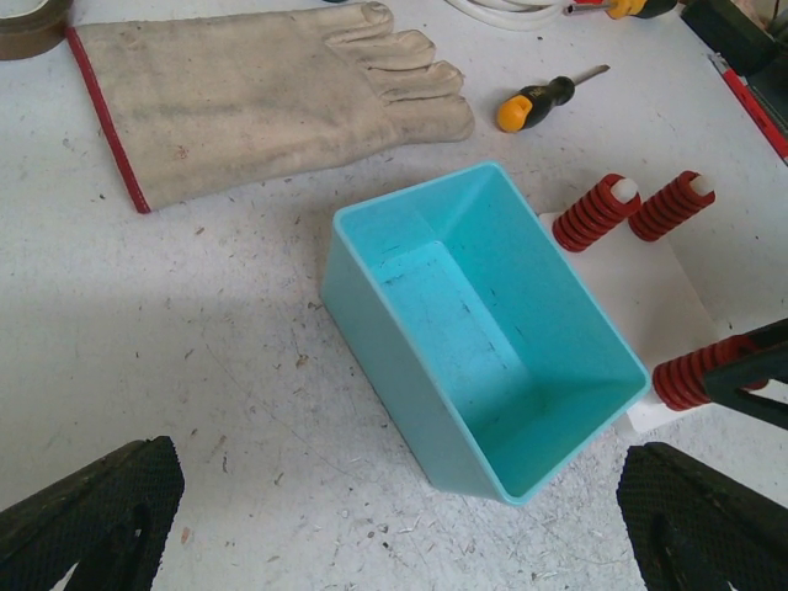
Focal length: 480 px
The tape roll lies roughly 31.1 centimeters from the fingertips.
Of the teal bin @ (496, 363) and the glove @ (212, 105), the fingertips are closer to the teal bin.
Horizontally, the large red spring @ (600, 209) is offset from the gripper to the right.
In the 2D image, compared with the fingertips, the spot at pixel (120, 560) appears lower.
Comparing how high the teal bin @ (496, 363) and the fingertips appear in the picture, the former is higher.
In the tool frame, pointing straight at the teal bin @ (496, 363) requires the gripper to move down.
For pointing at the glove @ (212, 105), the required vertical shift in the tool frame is up.
